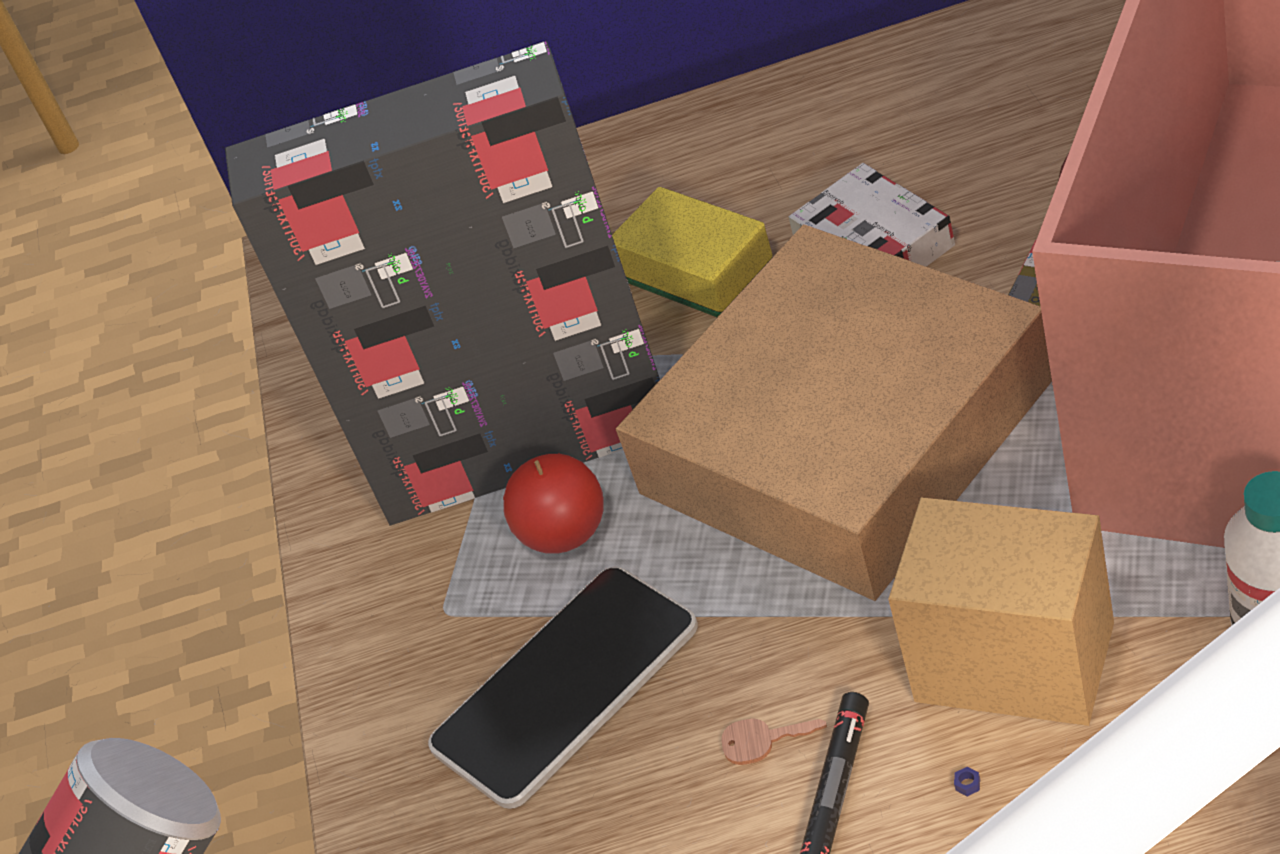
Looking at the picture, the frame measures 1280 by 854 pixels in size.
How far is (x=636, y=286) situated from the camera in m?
1.526

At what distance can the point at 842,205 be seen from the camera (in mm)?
1492

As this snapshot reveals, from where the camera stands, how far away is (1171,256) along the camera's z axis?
1117mm

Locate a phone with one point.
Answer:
(562, 686)

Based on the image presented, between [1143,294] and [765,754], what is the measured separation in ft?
1.070

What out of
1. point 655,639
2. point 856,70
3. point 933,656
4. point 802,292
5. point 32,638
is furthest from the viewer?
point 32,638

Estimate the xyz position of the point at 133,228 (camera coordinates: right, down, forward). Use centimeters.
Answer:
(-61.2, -24.0, 271.7)

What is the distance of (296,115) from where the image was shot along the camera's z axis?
66.94 inches

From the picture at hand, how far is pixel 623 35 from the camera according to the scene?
1.710 metres

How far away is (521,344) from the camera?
1346mm

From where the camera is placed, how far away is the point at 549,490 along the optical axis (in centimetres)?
134.1

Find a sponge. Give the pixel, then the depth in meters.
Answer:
(691,250), 1.481 meters

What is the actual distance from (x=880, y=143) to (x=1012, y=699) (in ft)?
1.637

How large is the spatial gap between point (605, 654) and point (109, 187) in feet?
5.472

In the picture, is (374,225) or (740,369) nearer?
(374,225)

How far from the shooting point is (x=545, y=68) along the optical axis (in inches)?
49.14

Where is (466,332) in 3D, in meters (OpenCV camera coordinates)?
(-0.103, -0.056, 1.330)

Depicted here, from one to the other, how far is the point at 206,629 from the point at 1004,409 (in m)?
1.131

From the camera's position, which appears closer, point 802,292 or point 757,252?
point 802,292
